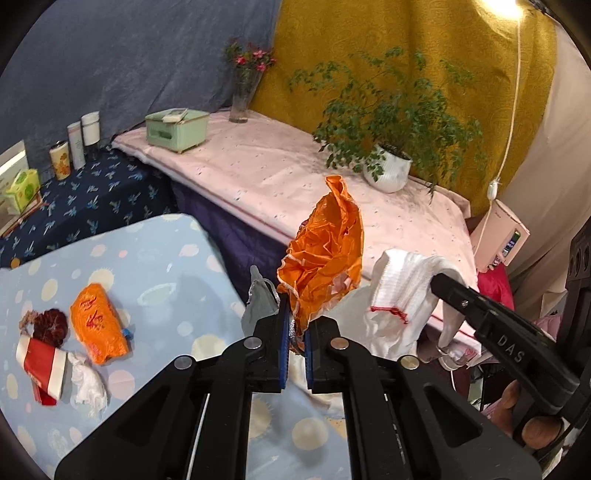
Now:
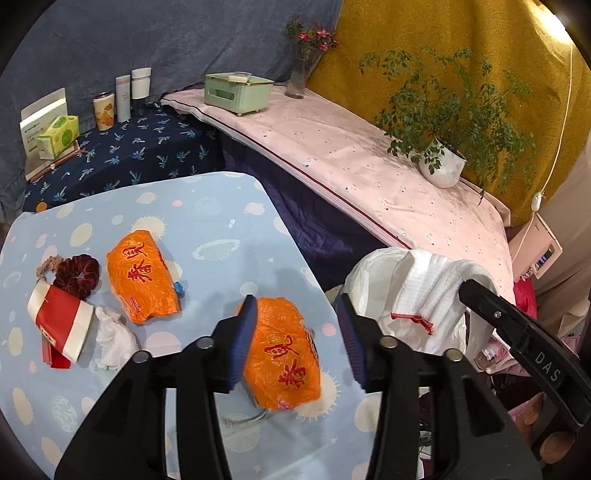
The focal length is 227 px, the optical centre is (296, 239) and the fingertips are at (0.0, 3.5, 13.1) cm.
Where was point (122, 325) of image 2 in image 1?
[88, 366]
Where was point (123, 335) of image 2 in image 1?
[89, 375]
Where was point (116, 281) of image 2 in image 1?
[79, 331]
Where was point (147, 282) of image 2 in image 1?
[101, 329]
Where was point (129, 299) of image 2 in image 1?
[90, 345]
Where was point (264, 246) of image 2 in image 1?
[197, 286]
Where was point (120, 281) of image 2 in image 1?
[82, 330]
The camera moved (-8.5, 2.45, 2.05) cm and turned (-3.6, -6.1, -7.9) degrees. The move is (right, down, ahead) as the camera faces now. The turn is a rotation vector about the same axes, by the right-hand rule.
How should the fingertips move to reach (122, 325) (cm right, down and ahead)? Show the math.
In image 1: (88, 366)
Lens distortion: too large to triangulate
Depth ≈ 18.1 cm
Right of the camera ≈ -19.1 cm
Down from the camera ≈ 9.4 cm
Offset = (right, down, depth) - fingertips = (-19.1, 9.4, 18.1) - (0.0, 3.5, 13.1) = (-19.1, 5.9, 5.0) cm
Would closing now pinch that exact spot? no
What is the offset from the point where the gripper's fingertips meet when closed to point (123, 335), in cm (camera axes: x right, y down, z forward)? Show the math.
In image 1: (89, 375)
Lens distortion: too large to triangulate
Depth ≈ 17.4 cm
Right of the camera ≈ -18.4 cm
Down from the camera ≈ 10.3 cm
Offset = (right, down, depth) - fingertips = (-18.4, 10.3, 17.4) - (0.0, 3.5, 13.1) = (-18.4, 6.8, 4.3) cm
Would closing now pinch that exact spot? no
